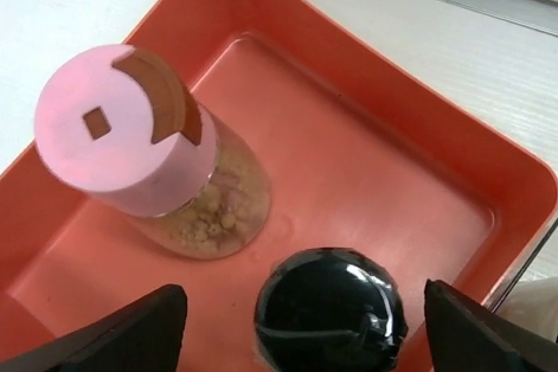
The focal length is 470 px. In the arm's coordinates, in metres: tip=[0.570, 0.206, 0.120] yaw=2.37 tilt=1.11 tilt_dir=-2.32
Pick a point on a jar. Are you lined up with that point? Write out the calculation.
Jar: at (122, 133)
Where the gripper would land if it went straight down: (304, 292)
Gap right in the image ≈ -0.050 m
Gap up in the image ≈ 0.043 m
Image right, in the arm's axes = (cos(yaw), sin(yaw)) = (cos(2.37), sin(2.37)) = (-0.717, 0.697)
Image up, in the arm's axes = (-sin(yaw), cos(yaw)) = (-0.697, -0.717)
Move = gap right × image right + gap up × image up = -0.050 × (-0.717, 0.697) + 0.043 × (-0.697, -0.717) = (0.006, -0.066) m
Goal = tip + move = (0.570, 0.206) + (0.006, -0.066) = (0.576, 0.140) m
Distance to move = √(0.006² + (-0.066)²) = 0.066 m
Lined up (within 0.02 m)? 0.066 ≥ 0.02, so no
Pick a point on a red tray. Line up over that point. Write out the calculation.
Red tray: at (380, 170)
Where the gripper would land if it went straight down: (304, 292)
Gap right in the image ≈ 0.031 m
Gap up in the image ≈ 0.070 m
Image right, in the arm's axes = (cos(yaw), sin(yaw)) = (cos(2.37), sin(2.37)) = (-0.717, 0.697)
Image up, in the arm's axes = (-sin(yaw), cos(yaw)) = (-0.697, -0.717)
Move = gap right × image right + gap up × image up = 0.031 × (-0.717, 0.697) + 0.070 × (-0.697, -0.717) = (-0.071, -0.029) m
Goal = tip + move = (0.570, 0.206) + (-0.071, -0.029) = (0.499, 0.177) m
Distance to move = √((-0.071)² + (-0.029)²) = 0.077 m
Lined up before the move (within 0.02 m)? 0.077 ≥ 0.02, so no
